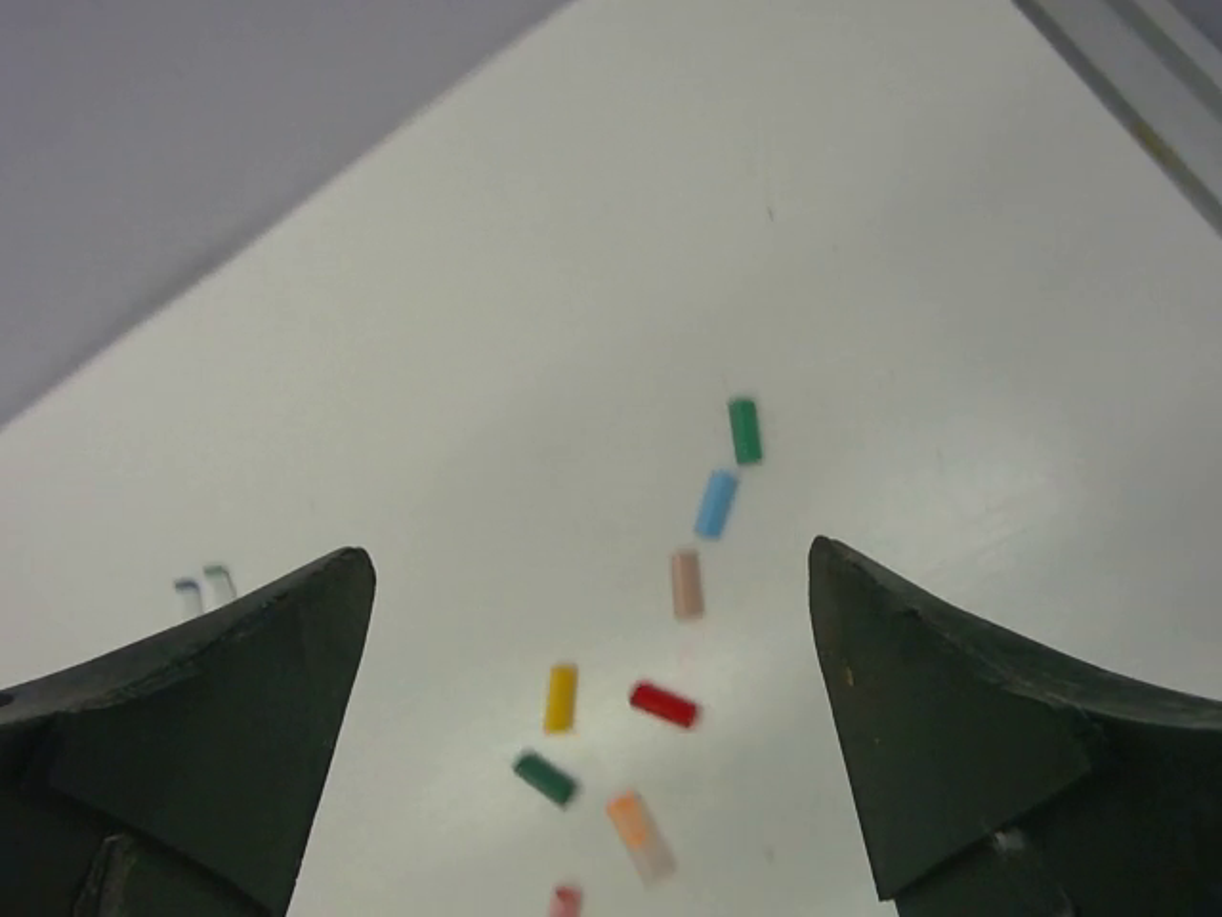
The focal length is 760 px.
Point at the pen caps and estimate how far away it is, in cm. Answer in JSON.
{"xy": [663, 703], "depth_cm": 33.8}
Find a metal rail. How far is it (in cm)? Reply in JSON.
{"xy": [1146, 77], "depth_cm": 33.1}
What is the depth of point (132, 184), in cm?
43.2
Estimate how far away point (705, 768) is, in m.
0.333
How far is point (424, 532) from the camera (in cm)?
40.7
